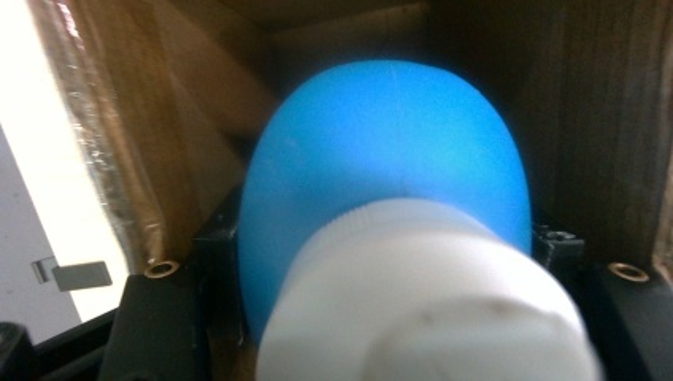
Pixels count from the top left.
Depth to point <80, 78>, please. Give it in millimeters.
56 millimetres.
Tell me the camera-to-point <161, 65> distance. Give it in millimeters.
78 millimetres.
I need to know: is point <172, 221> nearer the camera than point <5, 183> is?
Yes.
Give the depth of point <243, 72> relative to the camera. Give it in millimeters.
131 millimetres.
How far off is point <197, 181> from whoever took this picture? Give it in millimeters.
82 millimetres.
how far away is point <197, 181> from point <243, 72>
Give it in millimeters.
66 millimetres.
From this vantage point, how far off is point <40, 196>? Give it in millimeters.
259 millimetres.
